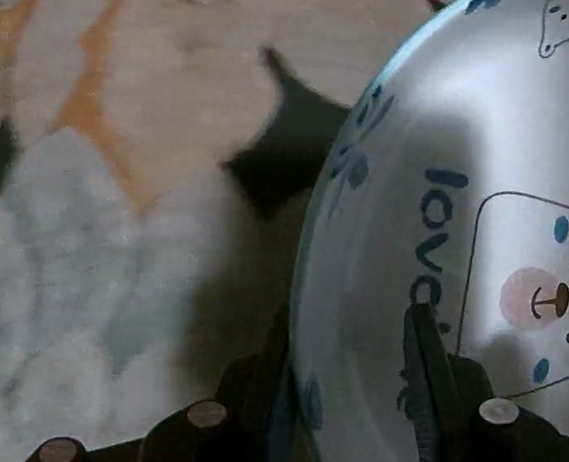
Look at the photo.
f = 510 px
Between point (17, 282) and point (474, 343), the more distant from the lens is point (17, 282).
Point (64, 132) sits 23.7 centimeters from the camera.
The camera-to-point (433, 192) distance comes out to 13.0 centimeters.
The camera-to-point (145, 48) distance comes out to 25.4 centimeters.
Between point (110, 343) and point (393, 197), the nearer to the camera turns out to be point (393, 197).
